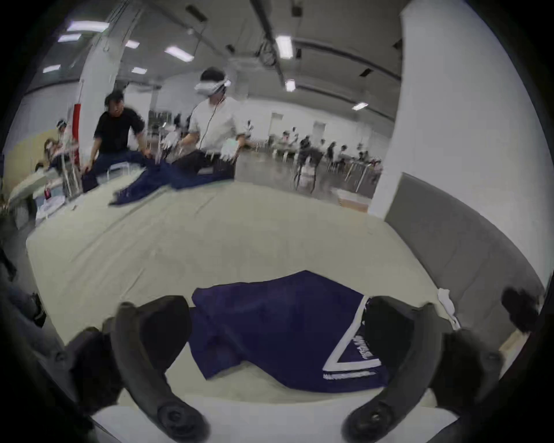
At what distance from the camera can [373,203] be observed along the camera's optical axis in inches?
56.58

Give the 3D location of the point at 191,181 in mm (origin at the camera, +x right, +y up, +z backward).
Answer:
(-507, 241, -866)

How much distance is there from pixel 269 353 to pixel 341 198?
304.4cm

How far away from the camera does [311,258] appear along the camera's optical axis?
0.520 m

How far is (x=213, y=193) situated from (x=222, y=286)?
0.580 meters

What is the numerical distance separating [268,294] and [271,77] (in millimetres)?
8957

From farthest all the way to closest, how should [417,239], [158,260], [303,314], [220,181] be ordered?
[220,181], [417,239], [158,260], [303,314]

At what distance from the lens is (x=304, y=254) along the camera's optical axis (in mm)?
529

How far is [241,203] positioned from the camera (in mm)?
766

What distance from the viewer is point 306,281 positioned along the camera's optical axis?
0.416m

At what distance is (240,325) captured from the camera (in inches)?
11.16

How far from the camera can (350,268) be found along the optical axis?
1.665 feet

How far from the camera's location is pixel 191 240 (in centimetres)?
46.2

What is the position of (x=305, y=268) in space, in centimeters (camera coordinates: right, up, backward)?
(8.4, -13.8, -47.4)

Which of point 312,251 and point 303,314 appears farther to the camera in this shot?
point 312,251

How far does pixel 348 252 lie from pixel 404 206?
0.629 meters

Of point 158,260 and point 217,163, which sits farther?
point 217,163

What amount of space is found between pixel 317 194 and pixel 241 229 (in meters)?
2.550

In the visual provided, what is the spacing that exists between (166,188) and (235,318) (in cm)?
79.2

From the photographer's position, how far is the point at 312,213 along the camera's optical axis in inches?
32.90

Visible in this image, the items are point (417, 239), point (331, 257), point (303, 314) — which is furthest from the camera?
point (417, 239)

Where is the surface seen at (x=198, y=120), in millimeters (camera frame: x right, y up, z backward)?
(-646, 832, -1075)

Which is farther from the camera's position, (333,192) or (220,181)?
(333,192)
